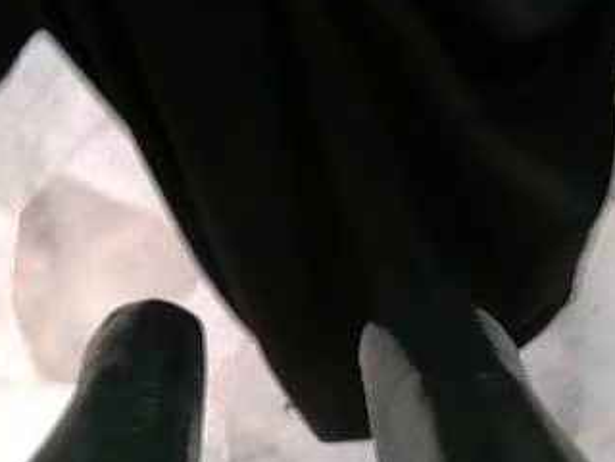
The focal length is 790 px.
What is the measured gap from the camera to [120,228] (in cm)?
100.4

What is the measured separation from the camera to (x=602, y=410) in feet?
2.406

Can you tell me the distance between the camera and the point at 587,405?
74.0 centimetres

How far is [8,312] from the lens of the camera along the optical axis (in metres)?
0.971
